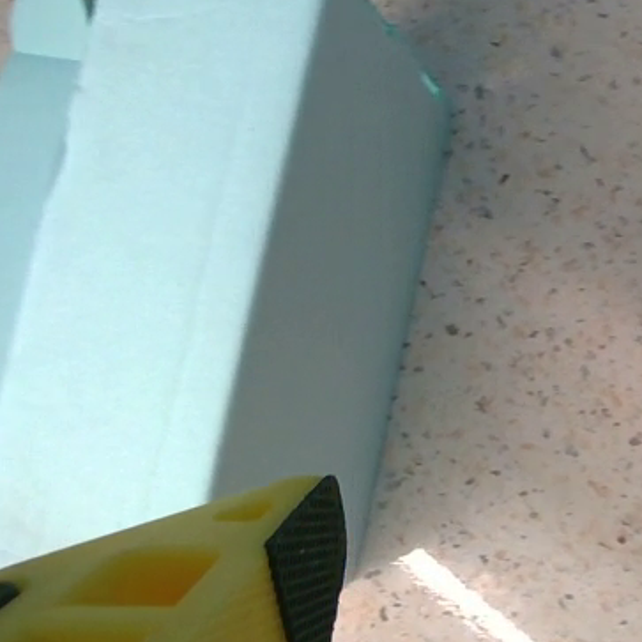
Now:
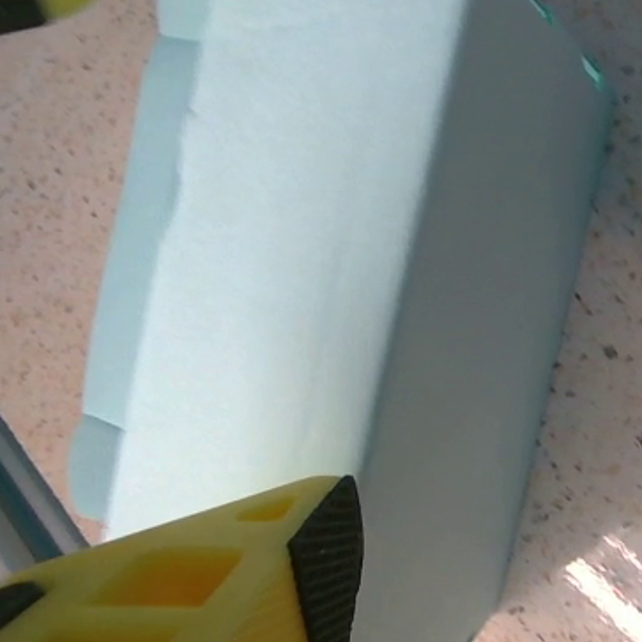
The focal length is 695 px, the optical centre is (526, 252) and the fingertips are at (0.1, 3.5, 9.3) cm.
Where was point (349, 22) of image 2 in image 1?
[221, 17]
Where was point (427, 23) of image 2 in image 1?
[288, 22]
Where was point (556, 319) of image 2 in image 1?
[404, 303]
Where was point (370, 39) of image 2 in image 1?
[238, 32]
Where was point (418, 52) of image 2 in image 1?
[276, 43]
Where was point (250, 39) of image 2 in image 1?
[132, 28]
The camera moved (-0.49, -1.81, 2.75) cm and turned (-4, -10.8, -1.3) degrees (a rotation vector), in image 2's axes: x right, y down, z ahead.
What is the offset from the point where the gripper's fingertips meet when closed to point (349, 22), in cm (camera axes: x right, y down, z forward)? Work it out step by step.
Same point in image 1: (221, 17)
Lens distortion: small
Corrected for the turn = (221, 17) rotated by (4, 10.8, 1.3) degrees = (367, -27)
Shift in y = -27 - 22 = -49 px
Pixels from centre = -27 - 252 = -279 px
Depth = (focal length · move down - pixels from centre · move ahead) / shift = (695 · (-1.81) - (-279) · 2.75) / (-49) = (-1257.95 - (-767.25)) / (-49) = -490.7 / (-49) = 10.0 cm
Right of the camera = (x - centre x) · depth / focal length = (349 - 526) · 10.0 / 695 = -2.5 cm
Down from the camera = (y - centre y) · depth / focal length = (22 - 252) · 10.0 / 695 = -3.3 cm
Offset = (right, down, depth) - fingertips = (-2.5, -3.3, 10.0) - (0.1, 3.5, 9.3) = (-2.6, -6.8, 0.7) cm
Would the fingertips close on that exact spot? no
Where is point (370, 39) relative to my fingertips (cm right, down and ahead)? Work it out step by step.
Same point in image 1: (238, 32)
Lens distortion: small
Corrected for the turn = (238, 32) rotated by (4, 10.8, 1.3) degrees = (382, -13)
Shift in y = -13 - 39 = -52 px
Pixels from centre = -13 - 252 = -265 px
Depth = (focal length · move down - pixels from centre · move ahead) / shift = (695 · (-1.81) - (-265) · 2.75) / (-52) = (-1257.95 - (-728.75)) / (-52) = -529.2 / (-52) = 10.2 cm
Right of the camera = (x - centre x) · depth / focal length = (370 - 526) · 10.2 / 695 = -2.3 cm
Down from the camera = (y - centre y) · depth / focal length = (39 - 252) · 10.2 / 695 = -3.1 cm
Offset = (right, down, depth) - fingertips = (-2.3, -3.1, 10.2) - (0.1, 3.5, 9.3) = (-2.4, -6.6, 0.9) cm
Would the fingertips close on that exact spot? no
